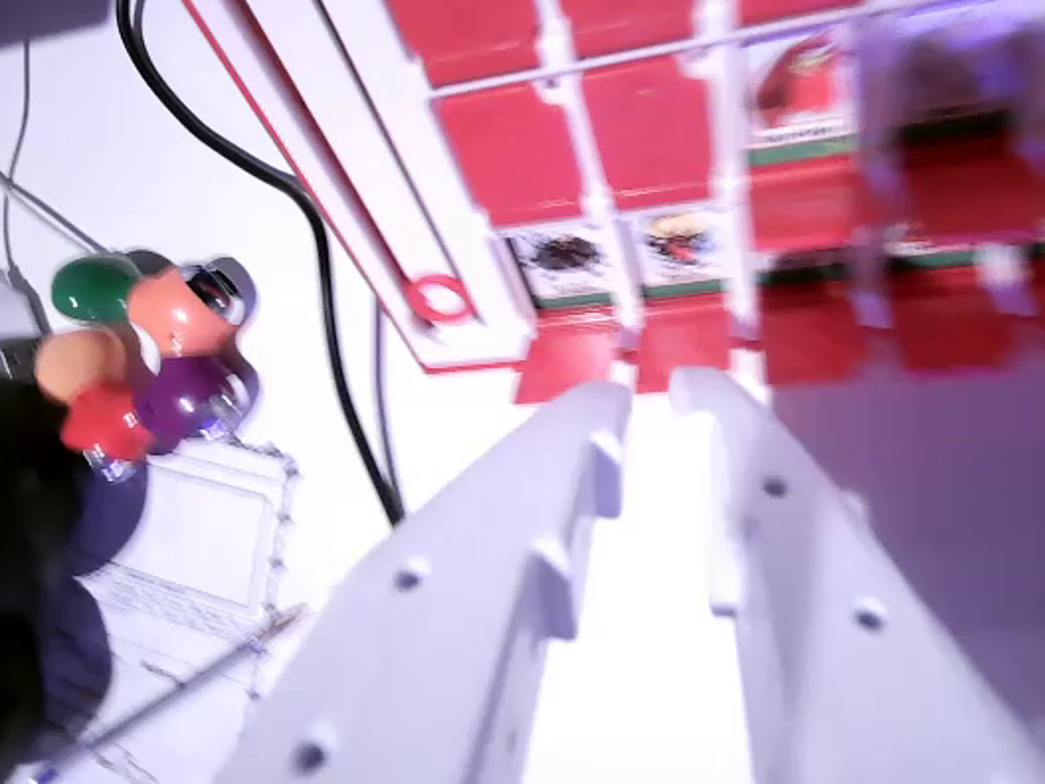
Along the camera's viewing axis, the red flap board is 14.2 cm out.
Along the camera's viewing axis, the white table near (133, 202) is 25.3 cm out.
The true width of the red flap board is 2.5 cm.
